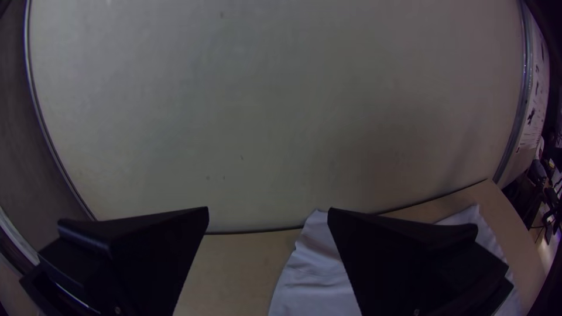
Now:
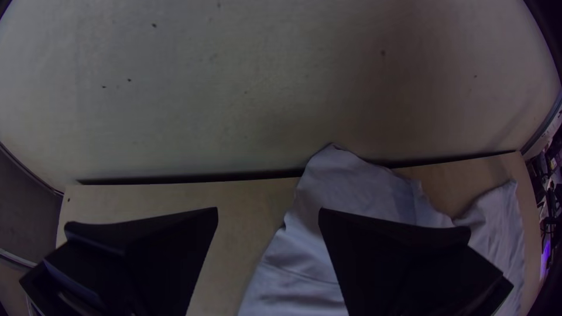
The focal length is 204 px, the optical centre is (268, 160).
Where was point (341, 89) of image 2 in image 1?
[316, 181]
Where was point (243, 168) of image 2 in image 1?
[271, 224]
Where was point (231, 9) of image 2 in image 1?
[273, 154]
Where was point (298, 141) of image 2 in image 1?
[299, 208]
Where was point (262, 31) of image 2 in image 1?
[283, 162]
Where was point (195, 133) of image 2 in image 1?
[250, 204]
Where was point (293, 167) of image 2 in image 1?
[297, 225]
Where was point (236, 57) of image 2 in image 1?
[273, 172]
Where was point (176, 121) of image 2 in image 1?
[242, 198]
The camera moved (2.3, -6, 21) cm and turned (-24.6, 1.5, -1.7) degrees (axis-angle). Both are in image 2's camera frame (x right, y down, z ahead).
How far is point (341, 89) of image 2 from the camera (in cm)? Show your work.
In image 1: (316, 181)
Lens distortion: too large to triangulate
Depth ≈ 15.0 cm
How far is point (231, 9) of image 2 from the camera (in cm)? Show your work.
In image 1: (273, 154)
Lens distortion: too large to triangulate
Depth ≈ 9.3 cm
